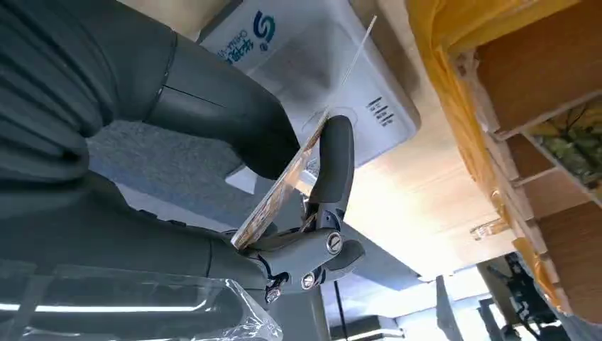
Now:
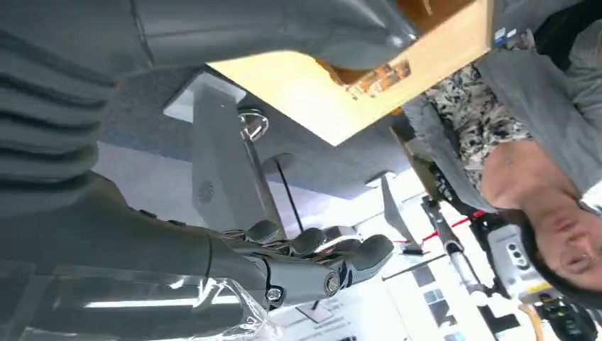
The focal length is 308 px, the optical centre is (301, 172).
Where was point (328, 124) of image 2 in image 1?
[430, 260]
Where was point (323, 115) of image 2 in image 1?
[429, 252]
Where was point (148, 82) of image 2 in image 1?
[218, 150]
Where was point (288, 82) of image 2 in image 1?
[404, 220]
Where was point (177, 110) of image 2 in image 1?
[240, 180]
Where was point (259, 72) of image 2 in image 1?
[373, 209]
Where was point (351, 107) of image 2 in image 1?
[467, 246]
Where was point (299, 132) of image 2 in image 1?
hidden
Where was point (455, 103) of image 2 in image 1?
hidden
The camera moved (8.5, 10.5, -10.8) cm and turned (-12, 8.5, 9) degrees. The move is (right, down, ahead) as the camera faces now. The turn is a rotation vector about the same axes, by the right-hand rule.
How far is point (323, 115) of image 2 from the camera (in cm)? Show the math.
Match in image 1: (429, 252)
Lens distortion: small
Corrected for the turn = (429, 252) rotated by (12, -8.5, -9) degrees = (381, 168)
Shift in x = 381 − 323 = 58 px
Pixels from centre = 381 − 301 = 80 px
Depth = (focal length × move right − pixels from centre × move ahead) ÷ shift = (308 × 8.5 − 80 × (-10.8)) ÷ 58 = (2618 − (-864)) ÷ 58 = 3482 ÷ 58 = 60.0 cm
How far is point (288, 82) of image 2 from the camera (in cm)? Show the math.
Match in image 1: (404, 220)
Lens distortion: small
Corrected for the turn = (404, 220) rotated by (12, -8.5, -9) degrees = (356, 142)
Shift in x = 356 − 288 = 68 px
Pixels from centre = 356 − 301 = 55 px
Depth = (focal length × move right − pixels from centre × move ahead) ÷ shift = (308 × 8.5 − 55 × (-10.8)) ÷ 68 = (2618 − (-594)) ÷ 68 = 3212 ÷ 68 = 47.2 cm
